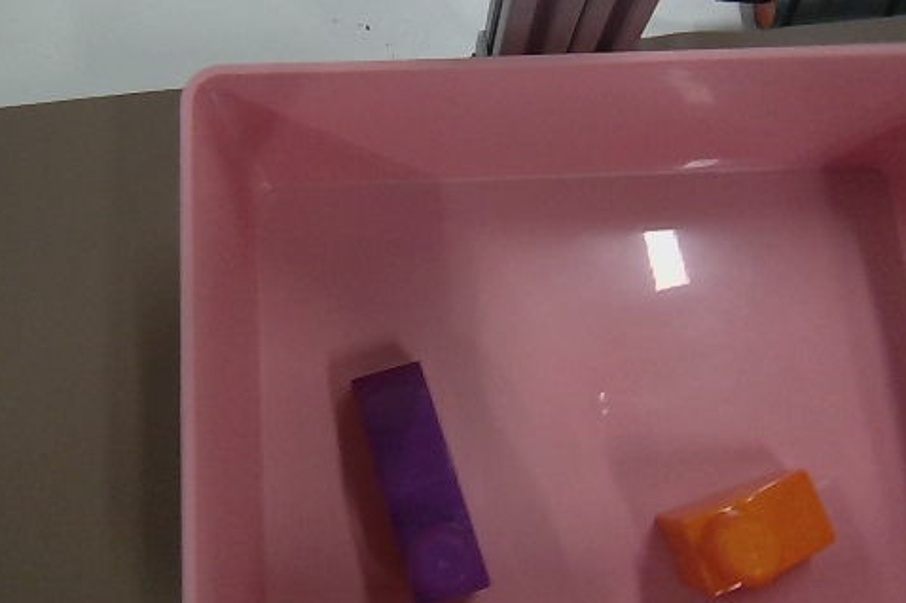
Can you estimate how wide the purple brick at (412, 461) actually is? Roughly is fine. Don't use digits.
three centimetres
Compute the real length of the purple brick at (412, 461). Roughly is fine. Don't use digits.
ten centimetres
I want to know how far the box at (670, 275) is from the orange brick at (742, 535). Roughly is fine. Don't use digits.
twelve centimetres
